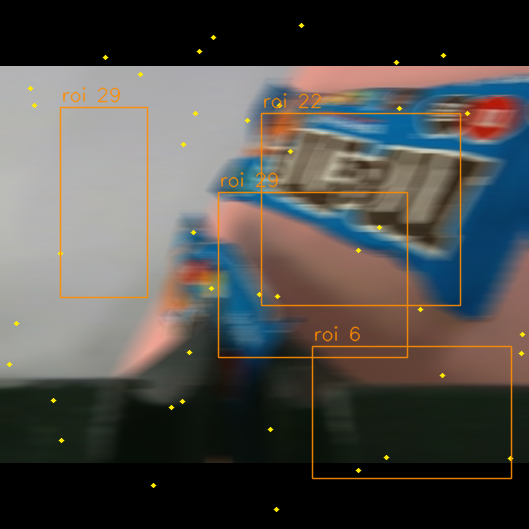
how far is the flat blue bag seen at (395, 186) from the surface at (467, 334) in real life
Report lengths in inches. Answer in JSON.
{"answer_in": 1.7}
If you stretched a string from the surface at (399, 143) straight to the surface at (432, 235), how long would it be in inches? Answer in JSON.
{"answer_in": 1.3}
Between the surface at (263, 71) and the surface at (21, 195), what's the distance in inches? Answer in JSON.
{"answer_in": 19.2}
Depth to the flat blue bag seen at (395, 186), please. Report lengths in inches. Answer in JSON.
{"answer_in": 4.6}
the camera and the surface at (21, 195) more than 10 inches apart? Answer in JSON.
{"answer": true}
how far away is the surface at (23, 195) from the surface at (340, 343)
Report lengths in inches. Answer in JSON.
{"answer_in": 28.9}
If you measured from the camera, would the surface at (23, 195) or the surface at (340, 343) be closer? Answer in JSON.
{"answer": "surface at (340, 343)"}
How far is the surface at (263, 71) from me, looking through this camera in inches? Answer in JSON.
{"answer_in": 28.5}
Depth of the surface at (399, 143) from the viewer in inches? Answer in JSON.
{"answer_in": 4.7}
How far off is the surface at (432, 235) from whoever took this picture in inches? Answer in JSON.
{"answer_in": 4.0}
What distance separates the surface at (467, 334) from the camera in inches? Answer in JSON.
{"answer_in": 4.1}
